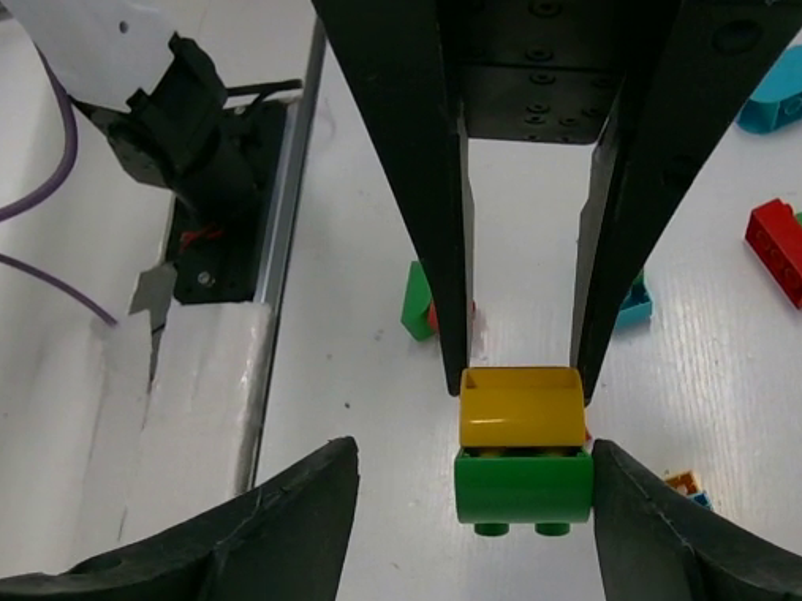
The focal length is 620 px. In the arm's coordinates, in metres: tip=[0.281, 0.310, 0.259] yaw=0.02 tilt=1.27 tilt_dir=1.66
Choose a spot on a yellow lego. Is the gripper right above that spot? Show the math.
Yellow lego: pixel (514, 407)
Spot straight below the gripper: (472, 454)
Offset right in the image ≈ 0.010 m
Offset up in the image ≈ 0.013 m
Image right, in the arm's axes = (cos(yaw), sin(yaw)) = (cos(0.02), sin(0.02)) = (1.000, 0.020)
Image up, in the arm's axes = (-sin(yaw), cos(yaw)) = (-0.020, 1.000)
Move = offset right · image right + offset up · image up = 0.010 · (1.000, 0.020) + 0.013 · (-0.020, 1.000) = (0.010, 0.013) m
Goal = tip + move = (0.281, 0.310) + (0.010, 0.013) = (0.291, 0.323) m
Distance to move = √(0.010² + 0.013²) = 0.016 m
Lined up (within 0.02 m)? 0.016 < 0.02, so yes
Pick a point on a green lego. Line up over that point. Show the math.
Green lego: pixel (541, 489)
Spot straight below the gripper: (472, 454)
Offset right in the image ≈ 0.017 m
Offset up in the image ≈ -0.009 m
Image right, in the arm's axes = (cos(yaw), sin(yaw)) = (cos(0.02), sin(0.02)) = (1.000, 0.020)
Image up, in the arm's axes = (-sin(yaw), cos(yaw)) = (-0.020, 1.000)
Move = offset right · image right + offset up · image up = 0.017 · (1.000, 0.020) + (-0.009) · (-0.020, 1.000) = (0.017, -0.009) m
Goal = tip + move = (0.281, 0.310) + (0.017, -0.009) = (0.298, 0.301) m
Distance to move = √(0.017² + (-0.009)²) = 0.019 m
Lined up already (within 0.02 m)? 0.019 < 0.02, so yes
